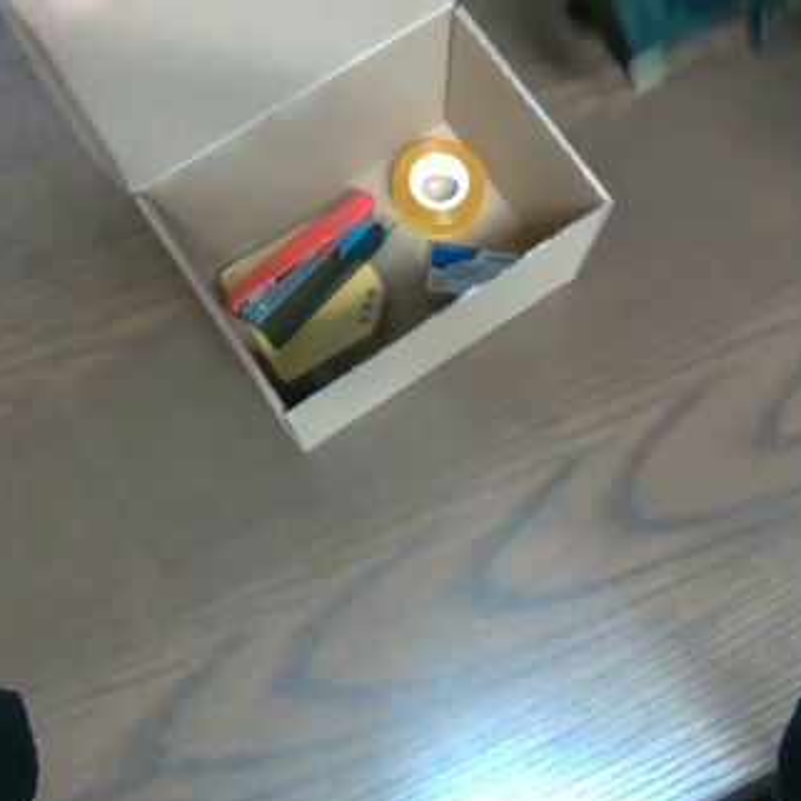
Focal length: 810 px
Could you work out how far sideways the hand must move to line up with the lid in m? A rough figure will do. For the lid: 0.11m left.
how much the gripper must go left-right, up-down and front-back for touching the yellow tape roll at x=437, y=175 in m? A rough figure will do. Roughly 0.02m right, 0.01m up and 0.44m forward.
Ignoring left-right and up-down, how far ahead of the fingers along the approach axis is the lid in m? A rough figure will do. 0.38m from the fingertips.
